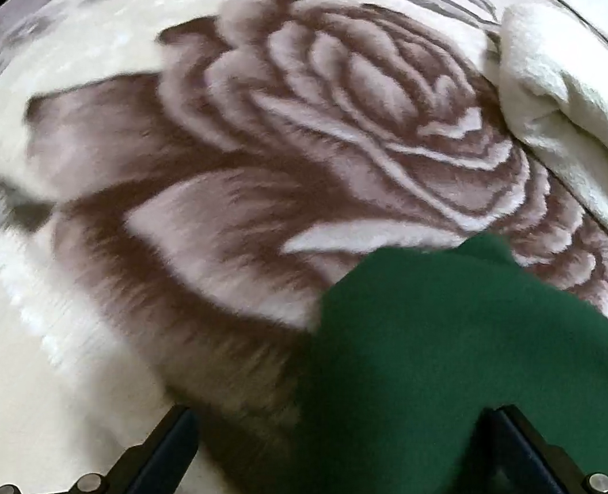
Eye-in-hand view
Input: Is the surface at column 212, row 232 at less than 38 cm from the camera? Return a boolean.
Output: true
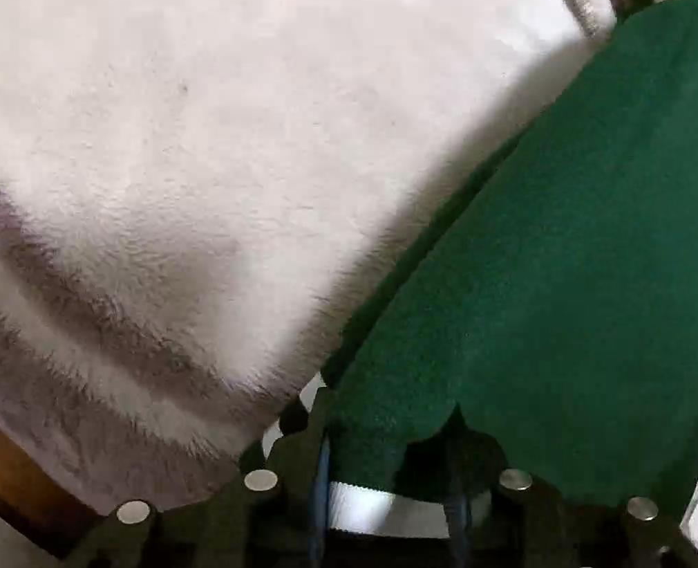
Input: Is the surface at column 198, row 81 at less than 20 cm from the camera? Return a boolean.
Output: true
